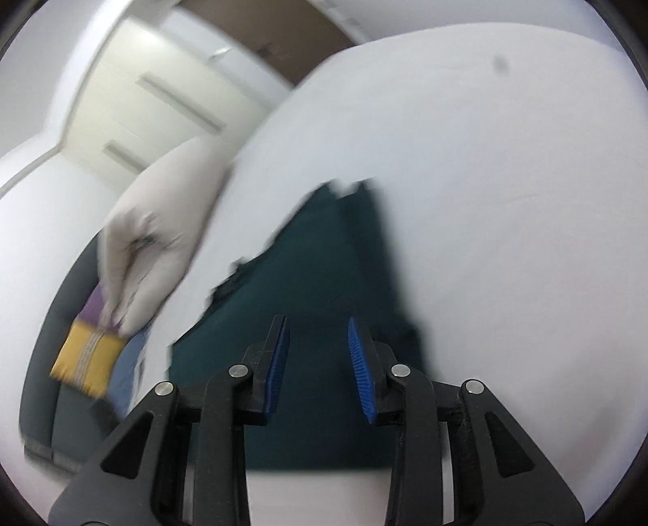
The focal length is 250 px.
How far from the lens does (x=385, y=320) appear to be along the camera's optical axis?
144mm

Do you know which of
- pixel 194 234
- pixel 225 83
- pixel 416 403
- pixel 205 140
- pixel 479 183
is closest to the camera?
pixel 416 403

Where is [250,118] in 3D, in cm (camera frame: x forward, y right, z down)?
(210.8, -66.4, -149.8)

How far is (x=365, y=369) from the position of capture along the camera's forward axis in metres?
0.08

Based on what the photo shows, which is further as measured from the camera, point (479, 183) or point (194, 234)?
point (194, 234)

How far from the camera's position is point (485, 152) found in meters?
0.14

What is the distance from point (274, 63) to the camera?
1.83 m

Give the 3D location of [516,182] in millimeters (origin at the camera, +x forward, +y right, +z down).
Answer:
(116, 124, -56)

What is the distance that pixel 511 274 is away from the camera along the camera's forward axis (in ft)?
0.33

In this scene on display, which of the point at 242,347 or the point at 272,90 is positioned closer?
the point at 242,347

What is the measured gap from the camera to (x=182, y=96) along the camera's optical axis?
5.707ft

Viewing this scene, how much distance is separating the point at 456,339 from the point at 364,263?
0.09 m

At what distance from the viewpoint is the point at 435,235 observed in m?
0.15

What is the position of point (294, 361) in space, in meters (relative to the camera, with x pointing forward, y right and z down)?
(0.173, -0.017, 0.064)

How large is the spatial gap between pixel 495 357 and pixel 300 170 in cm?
34.8

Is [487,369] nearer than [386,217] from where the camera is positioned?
Yes

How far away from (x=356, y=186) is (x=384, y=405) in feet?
0.68

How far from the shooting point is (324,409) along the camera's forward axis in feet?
0.45

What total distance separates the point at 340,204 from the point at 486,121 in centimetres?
15.9

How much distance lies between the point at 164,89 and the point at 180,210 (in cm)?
205.8

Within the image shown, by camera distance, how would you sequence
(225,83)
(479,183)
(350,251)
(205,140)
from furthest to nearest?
(225,83) → (205,140) → (350,251) → (479,183)

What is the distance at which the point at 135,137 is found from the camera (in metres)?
1.81

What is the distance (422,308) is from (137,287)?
1063mm
